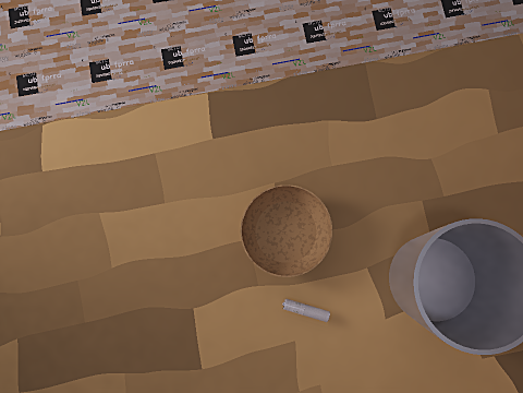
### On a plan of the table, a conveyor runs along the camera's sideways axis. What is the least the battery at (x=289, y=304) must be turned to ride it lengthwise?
17°

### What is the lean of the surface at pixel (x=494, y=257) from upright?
4°

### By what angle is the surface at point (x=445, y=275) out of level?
0°

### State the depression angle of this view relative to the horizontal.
82°

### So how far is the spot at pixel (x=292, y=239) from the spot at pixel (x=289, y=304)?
6.1 centimeters

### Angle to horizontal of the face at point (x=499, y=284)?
86°

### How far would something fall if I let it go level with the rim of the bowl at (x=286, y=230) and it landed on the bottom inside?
2.3 centimeters

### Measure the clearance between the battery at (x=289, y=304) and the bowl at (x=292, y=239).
2.7 centimeters

